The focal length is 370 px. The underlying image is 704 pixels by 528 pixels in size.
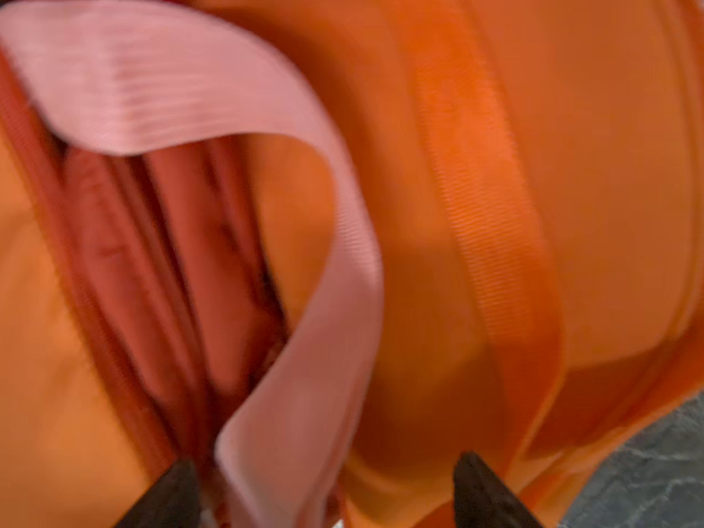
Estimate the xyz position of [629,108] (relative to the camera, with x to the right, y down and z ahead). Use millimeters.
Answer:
(81, -42, 114)

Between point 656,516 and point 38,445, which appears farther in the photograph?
point 656,516

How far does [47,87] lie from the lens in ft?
0.40

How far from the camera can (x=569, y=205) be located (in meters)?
0.12

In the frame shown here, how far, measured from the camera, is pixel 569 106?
0.12m

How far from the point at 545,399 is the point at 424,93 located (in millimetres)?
97

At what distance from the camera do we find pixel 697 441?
0.20 m

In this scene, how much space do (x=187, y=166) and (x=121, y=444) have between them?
8.7 cm

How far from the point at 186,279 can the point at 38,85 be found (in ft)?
0.28

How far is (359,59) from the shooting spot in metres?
0.13

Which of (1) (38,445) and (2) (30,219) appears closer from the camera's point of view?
(1) (38,445)

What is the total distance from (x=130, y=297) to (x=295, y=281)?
0.191ft

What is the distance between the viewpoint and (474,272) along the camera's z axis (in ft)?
0.41

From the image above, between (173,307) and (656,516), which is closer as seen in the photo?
(173,307)

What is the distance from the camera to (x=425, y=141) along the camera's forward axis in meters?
0.13

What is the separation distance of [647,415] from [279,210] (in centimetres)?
13.0

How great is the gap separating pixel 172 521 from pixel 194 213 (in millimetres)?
87

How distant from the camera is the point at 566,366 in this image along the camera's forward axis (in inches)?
4.64

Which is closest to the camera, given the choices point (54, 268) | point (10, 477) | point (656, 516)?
point (10, 477)

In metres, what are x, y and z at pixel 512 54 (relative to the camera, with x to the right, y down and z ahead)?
(0.049, -0.060, 0.117)

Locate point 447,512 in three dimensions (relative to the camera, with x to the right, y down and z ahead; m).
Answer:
(0.030, 0.074, 0.120)

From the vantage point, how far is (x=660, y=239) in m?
0.12

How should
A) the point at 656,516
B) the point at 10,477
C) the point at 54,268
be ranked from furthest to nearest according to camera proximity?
the point at 656,516
the point at 54,268
the point at 10,477
